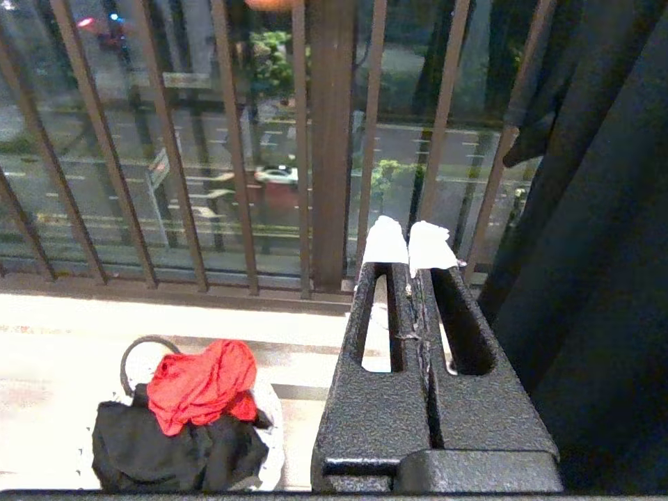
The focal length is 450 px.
(1) Please compare the laundry basket at x=271, y=445 and the spot at x=149, y=225 and say which is nearer to the camera.
Solution: laundry basket at x=271, y=445
(2) Please compare the spot at x=338, y=259 and the dark garment at x=177, y=445 and say which is nearer to the camera.
Solution: dark garment at x=177, y=445
(3) Tell me if the red cloth at x=202, y=380 is nearer to the camera than 2000 millimeters.
Solution: Yes.
